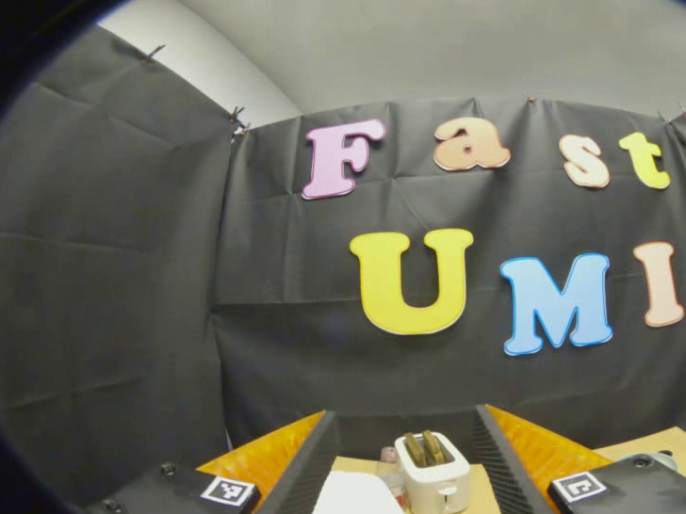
How far is the spot at pixel [512, 153] from me, looking through this camera? Measure in mm. Number only.
=> 830
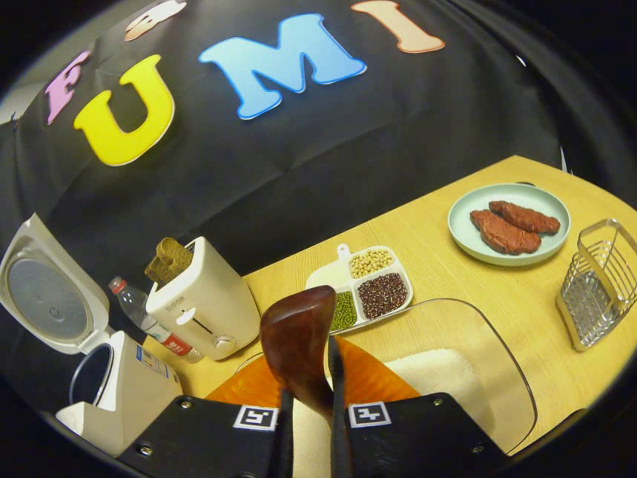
How far is the spot at pixel [420, 320] from me, looking through this camera? Measure in mm. Number only.
=> 246
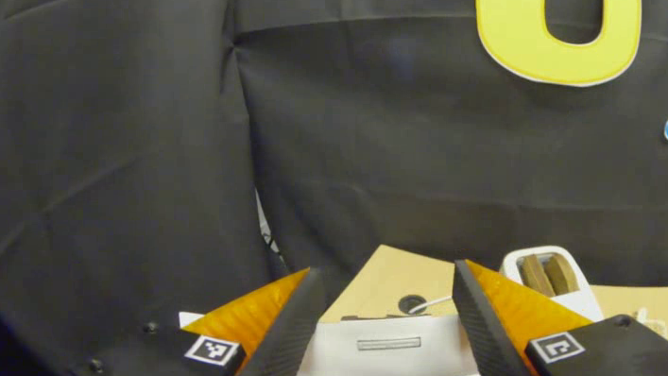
How far is the spot at pixel [564, 114] from me, looking through this camera? Measure in mm. Number only.
=> 396
